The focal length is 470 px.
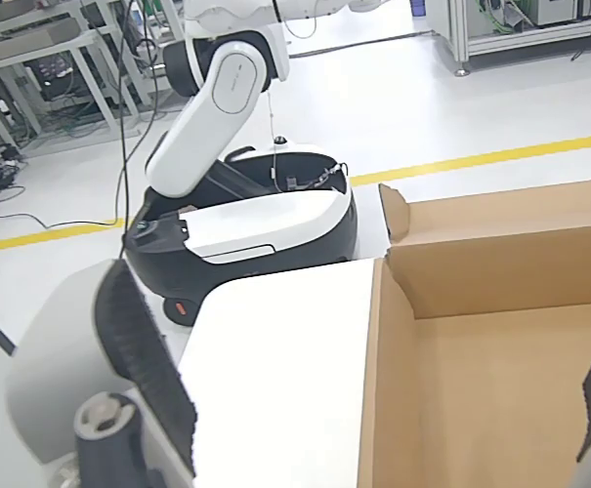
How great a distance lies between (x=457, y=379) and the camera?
316 mm

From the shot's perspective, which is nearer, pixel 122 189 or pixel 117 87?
pixel 122 189

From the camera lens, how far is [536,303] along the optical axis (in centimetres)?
34.6

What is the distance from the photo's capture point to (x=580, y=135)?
1.99m

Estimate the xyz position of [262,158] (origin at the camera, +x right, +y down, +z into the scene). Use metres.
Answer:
(-0.111, -0.294, 1.682)

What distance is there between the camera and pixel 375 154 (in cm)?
233.3

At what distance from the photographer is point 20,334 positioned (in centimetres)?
191.6

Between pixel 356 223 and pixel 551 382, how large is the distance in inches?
50.79

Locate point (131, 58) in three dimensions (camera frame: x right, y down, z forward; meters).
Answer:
(-1.176, -1.340, 3.665)

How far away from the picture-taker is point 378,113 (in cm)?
270.7

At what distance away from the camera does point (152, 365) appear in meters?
0.11

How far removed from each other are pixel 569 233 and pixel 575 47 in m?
3.19

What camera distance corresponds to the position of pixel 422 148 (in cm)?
225.6

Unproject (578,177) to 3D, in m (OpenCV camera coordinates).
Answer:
(1.129, -0.277, 1.740)

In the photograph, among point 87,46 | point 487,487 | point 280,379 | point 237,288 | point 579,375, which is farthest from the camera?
point 87,46

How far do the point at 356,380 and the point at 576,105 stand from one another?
2.45 metres

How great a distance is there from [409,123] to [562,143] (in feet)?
2.67

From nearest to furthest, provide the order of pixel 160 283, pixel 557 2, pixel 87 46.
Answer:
pixel 160 283, pixel 557 2, pixel 87 46

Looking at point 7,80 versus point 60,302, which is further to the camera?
point 7,80

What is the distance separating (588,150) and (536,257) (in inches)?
75.69

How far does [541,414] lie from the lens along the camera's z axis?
0.897ft

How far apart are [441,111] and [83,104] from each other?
2.88m

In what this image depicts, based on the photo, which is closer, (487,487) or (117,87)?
(487,487)
